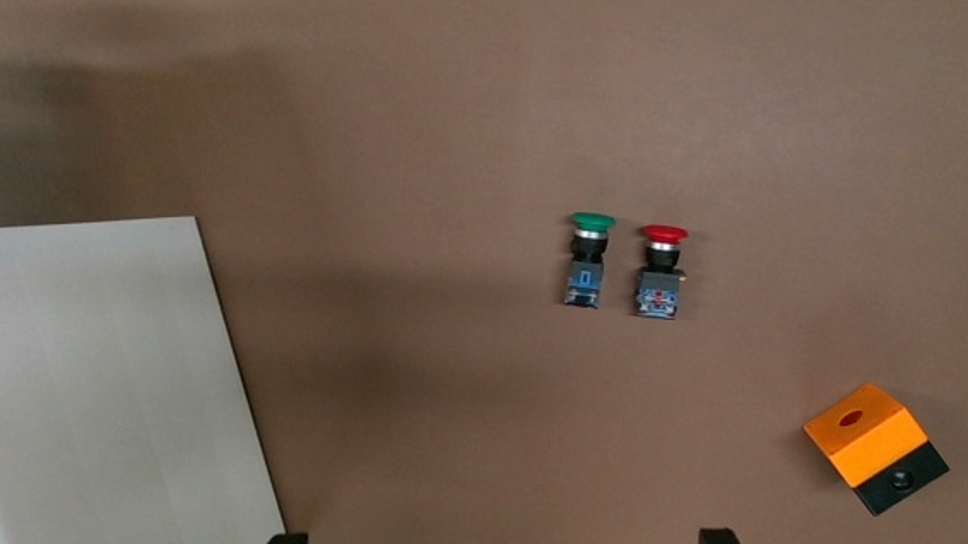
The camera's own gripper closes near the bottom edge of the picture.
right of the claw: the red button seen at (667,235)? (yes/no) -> yes
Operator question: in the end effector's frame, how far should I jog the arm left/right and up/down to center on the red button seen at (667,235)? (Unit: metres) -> right 0.116 m, up 0.070 m
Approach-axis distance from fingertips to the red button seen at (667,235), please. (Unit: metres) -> 0.407 m
